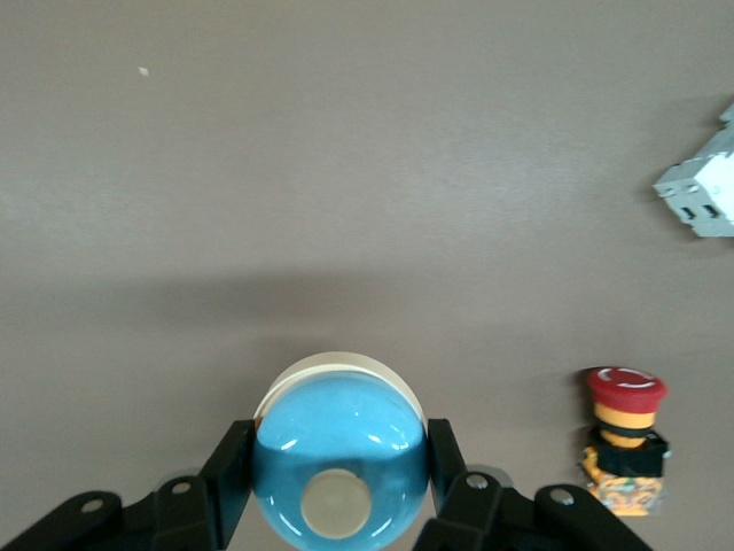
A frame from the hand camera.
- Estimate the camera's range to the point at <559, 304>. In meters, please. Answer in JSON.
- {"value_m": 0.26}
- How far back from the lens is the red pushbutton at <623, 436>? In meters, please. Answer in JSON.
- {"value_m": 0.24}
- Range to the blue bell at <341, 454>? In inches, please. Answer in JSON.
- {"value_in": 5}
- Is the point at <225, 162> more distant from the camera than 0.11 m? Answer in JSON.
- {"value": true}
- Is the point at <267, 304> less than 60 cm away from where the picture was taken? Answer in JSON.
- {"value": true}
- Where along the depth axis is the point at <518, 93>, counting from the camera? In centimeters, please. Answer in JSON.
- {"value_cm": 25}
